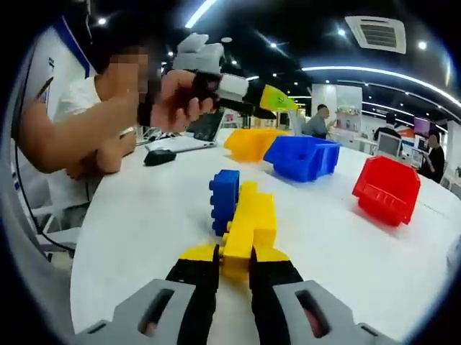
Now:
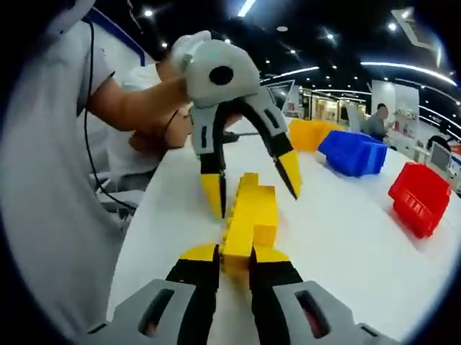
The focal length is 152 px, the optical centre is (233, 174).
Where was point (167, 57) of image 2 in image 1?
[107, 70]
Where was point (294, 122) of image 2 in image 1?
[235, 132]
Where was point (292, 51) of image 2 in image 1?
[234, 62]
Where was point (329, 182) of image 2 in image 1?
[282, 193]
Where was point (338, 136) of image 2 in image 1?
[285, 142]
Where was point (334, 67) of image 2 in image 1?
[274, 75]
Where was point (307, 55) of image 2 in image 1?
[249, 65]
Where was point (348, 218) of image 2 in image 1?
[314, 230]
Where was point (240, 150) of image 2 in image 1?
[178, 169]
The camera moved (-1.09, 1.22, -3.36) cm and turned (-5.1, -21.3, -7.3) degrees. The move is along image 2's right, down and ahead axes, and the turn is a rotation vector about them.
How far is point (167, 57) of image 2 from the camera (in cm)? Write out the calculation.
Match in image 1: (107, 70)
Lens distortion: too large to triangulate
Depth by eye ~ 42.6 cm
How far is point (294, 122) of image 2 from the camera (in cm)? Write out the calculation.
Match in image 1: (235, 132)
Lens distortion: too large to triangulate
Depth by eye ~ 44.0 cm
